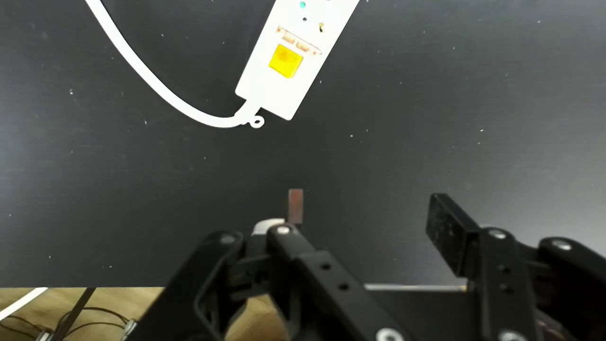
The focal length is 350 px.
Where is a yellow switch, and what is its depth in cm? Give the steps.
Location: (286, 60)
Opposite edges: (272, 55), (297, 68)
Span in pixels = √((297 − 272)² + (68 − 55)²) = 28 px
Real span ≈ 2.0 cm
Depth = focal length × real span / span in pixels = 350 × 2.0 / 28 = 25.0 cm
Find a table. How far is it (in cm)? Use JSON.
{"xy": [426, 119], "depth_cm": 32.1}
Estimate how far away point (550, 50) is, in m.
0.288
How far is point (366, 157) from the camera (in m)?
0.342
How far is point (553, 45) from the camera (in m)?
0.286
